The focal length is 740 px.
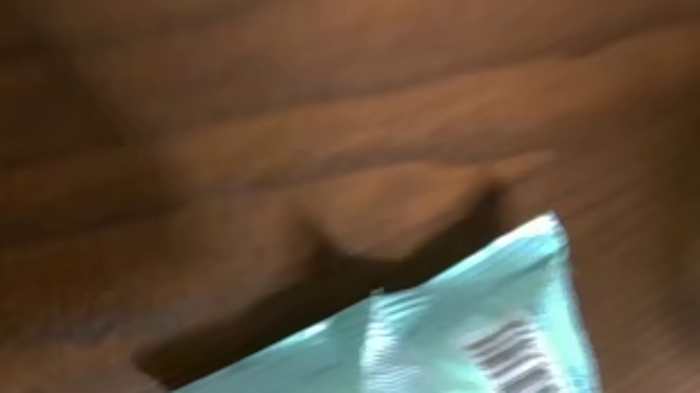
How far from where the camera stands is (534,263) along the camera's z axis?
164mm

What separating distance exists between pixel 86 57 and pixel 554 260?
0.108 meters

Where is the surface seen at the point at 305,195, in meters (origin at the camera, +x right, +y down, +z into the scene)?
(-0.009, 0.000, 0.147)

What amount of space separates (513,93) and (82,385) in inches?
4.34

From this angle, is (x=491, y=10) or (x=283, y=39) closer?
(x=283, y=39)

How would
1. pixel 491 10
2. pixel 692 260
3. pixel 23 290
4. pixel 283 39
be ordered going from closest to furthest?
pixel 23 290 < pixel 283 39 < pixel 491 10 < pixel 692 260

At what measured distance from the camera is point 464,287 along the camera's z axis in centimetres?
15.4

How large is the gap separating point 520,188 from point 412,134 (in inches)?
1.18

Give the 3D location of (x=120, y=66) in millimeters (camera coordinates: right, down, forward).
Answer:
(-41, -23, 135)

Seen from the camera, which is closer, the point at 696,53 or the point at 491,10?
the point at 491,10

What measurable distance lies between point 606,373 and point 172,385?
10.5 cm

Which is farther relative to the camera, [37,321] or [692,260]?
[692,260]

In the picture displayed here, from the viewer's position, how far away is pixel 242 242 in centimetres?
14.1

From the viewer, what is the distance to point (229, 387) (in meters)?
0.135

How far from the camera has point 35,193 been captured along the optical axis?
0.127 meters

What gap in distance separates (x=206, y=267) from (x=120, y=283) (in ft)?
0.052

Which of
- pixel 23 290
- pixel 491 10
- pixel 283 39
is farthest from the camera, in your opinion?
pixel 491 10

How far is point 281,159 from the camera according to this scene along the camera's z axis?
14.6 centimetres

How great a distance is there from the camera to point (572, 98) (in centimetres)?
17.7

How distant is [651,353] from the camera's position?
0.183m

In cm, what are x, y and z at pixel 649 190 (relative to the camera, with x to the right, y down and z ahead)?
(7.6, -0.1, 18.5)

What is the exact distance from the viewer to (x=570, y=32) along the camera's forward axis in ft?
0.583

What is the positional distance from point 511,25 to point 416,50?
0.085ft
